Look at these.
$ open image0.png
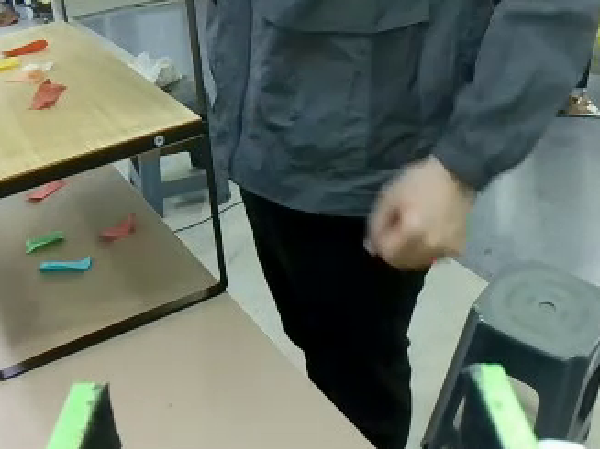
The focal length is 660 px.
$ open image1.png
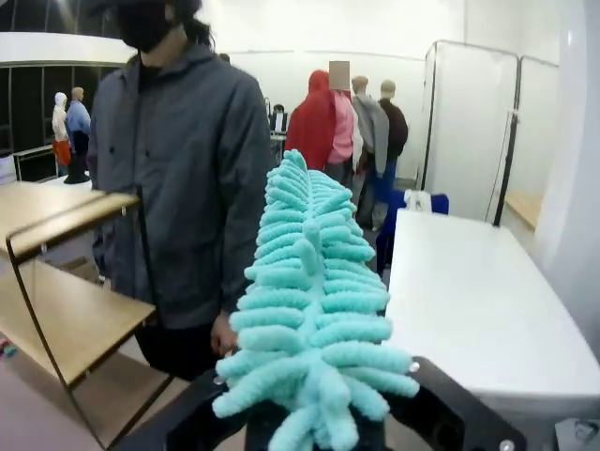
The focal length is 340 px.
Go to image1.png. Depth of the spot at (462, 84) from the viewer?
about 288.0cm
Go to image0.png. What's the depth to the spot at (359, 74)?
about 61.9cm
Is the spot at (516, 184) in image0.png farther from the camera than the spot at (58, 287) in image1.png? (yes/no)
yes
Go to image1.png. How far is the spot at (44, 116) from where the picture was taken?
about 472.9cm
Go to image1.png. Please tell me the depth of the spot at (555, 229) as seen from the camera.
about 112.0cm
